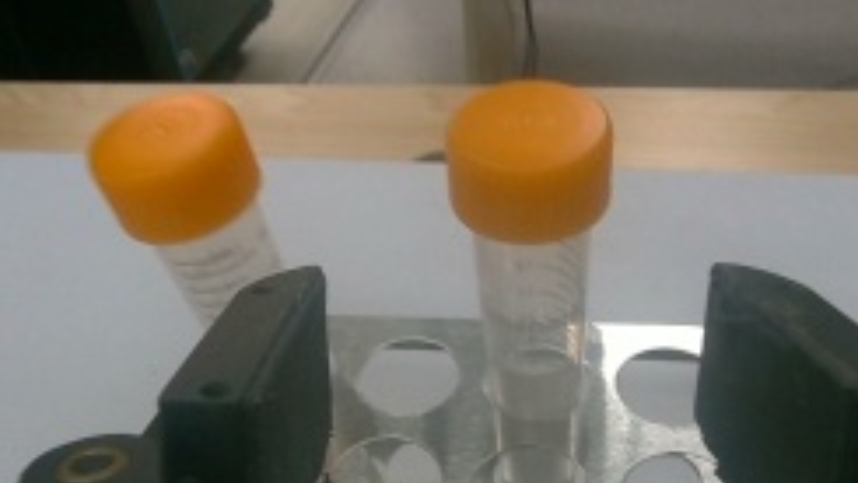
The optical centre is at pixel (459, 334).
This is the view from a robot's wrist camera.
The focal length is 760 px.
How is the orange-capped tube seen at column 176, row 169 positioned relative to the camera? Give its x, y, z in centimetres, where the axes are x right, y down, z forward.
[-3.6, -2.1, 9.5]
